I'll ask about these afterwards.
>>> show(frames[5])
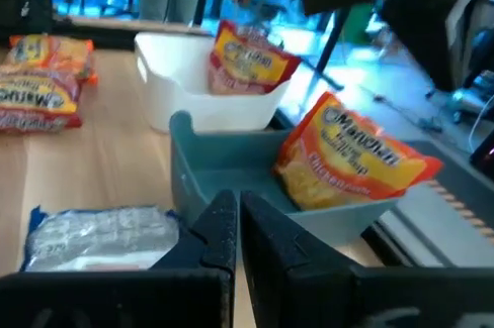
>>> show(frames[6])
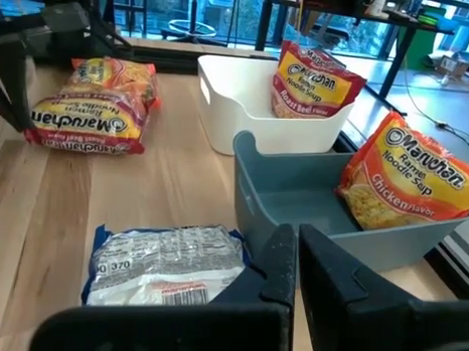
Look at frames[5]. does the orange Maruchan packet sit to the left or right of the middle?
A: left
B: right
B
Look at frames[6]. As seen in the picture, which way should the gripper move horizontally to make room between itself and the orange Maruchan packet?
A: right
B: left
B
